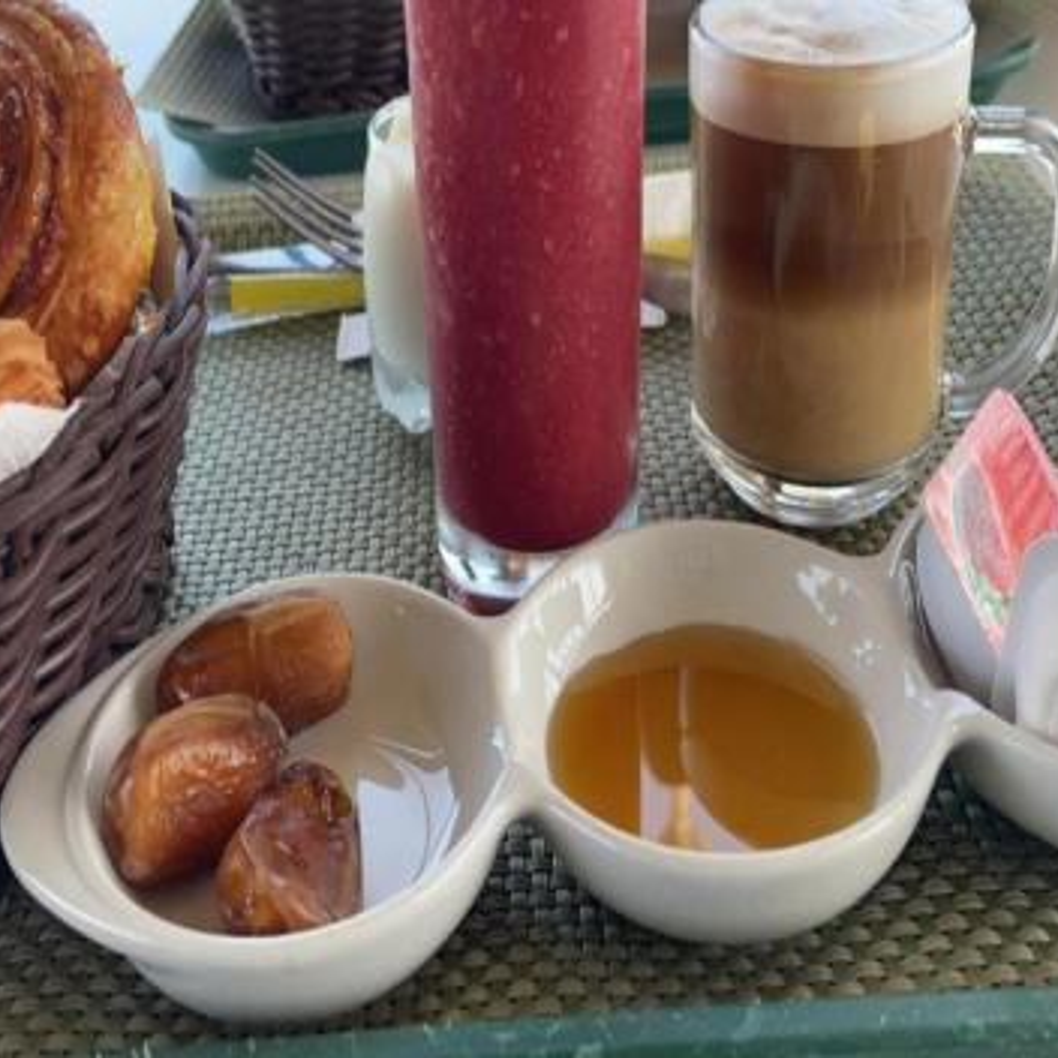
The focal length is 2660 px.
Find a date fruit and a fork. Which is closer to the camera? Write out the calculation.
Date fruit: at (269, 659), depth ≈ 51.3 cm
Fork: at (308, 211), depth ≈ 68.3 cm
Depths: 51.3 < 68.3
Answer: date fruit
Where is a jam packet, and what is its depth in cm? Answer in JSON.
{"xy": [996, 506], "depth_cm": 53.4}
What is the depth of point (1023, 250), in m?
0.670
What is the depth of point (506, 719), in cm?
50.0
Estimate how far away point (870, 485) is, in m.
0.582
